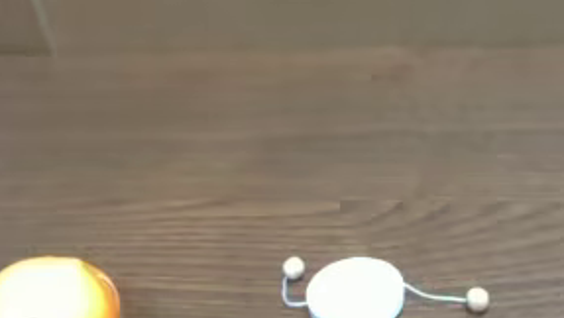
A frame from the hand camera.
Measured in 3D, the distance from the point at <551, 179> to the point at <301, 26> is 11.7 in.
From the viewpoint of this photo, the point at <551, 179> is 15.3 in away.
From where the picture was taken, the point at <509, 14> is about 21.4 in away.
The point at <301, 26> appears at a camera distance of 23.7 in.
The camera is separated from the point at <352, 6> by 22.8 in.
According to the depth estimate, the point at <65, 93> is 23.8 in from the camera.
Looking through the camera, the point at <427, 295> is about 12.9 in away.
